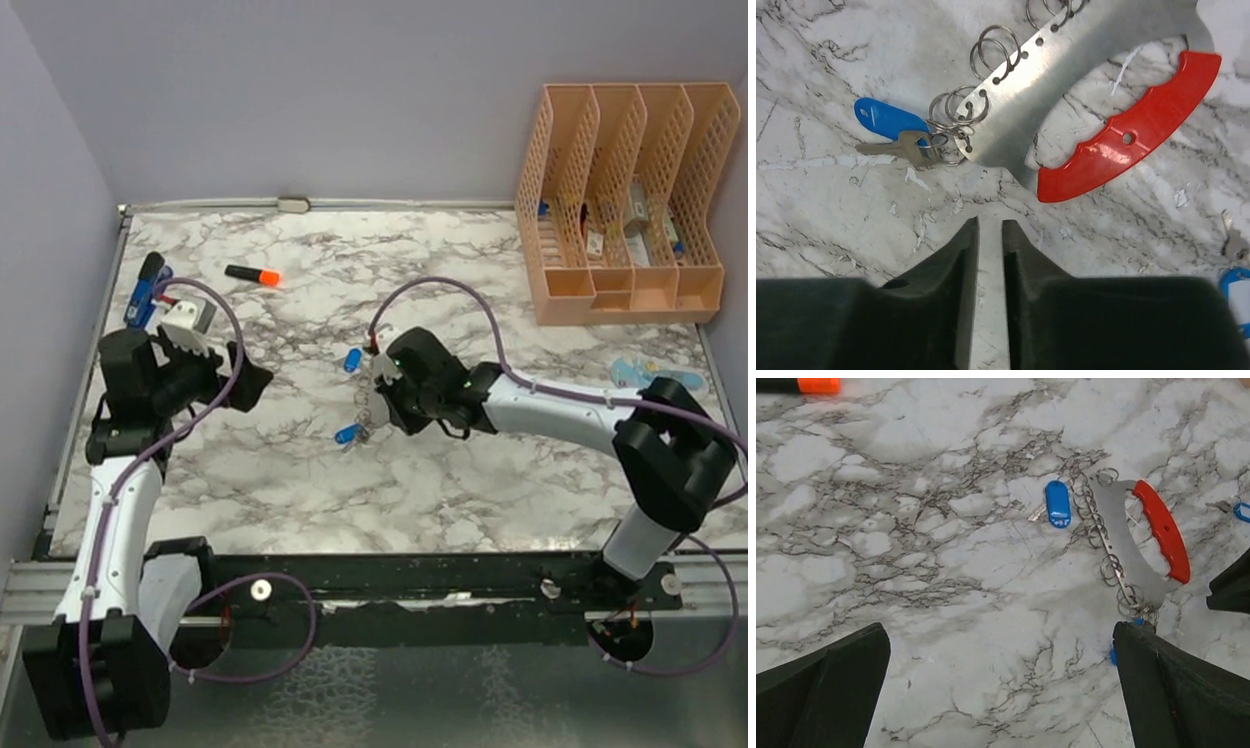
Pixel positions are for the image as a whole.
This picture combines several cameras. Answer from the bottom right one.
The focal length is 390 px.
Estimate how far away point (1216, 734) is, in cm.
7.6
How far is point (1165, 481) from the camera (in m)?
0.42
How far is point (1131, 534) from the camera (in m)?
0.39
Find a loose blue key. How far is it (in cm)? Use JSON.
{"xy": [1057, 503], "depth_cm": 37.0}
